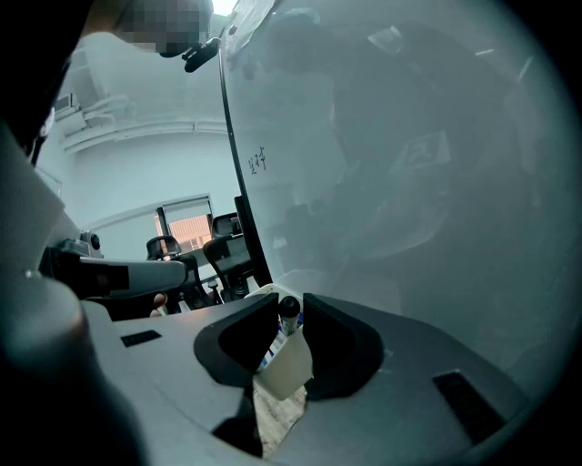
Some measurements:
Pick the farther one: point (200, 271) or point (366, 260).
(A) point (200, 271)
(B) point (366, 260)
(A) point (200, 271)

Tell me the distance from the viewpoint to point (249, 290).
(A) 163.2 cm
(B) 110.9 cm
(B) 110.9 cm

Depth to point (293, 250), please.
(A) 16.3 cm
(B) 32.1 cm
(A) 16.3 cm

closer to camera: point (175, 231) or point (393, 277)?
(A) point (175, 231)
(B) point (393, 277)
(B) point (393, 277)

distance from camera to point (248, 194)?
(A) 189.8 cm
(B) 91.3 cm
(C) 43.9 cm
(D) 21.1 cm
(D) 21.1 cm

